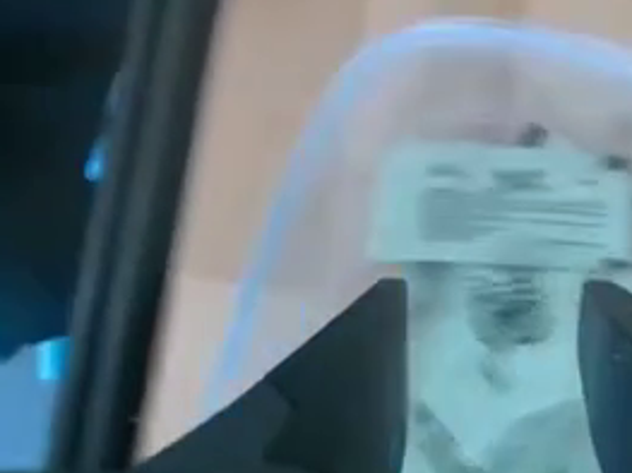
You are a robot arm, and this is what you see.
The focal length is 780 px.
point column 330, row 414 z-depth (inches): 2.7
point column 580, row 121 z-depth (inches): 7.6
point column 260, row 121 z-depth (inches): 9.1
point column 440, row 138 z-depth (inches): 8.2
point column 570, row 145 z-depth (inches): 7.6
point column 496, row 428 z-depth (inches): 6.3
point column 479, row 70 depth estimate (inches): 8.1
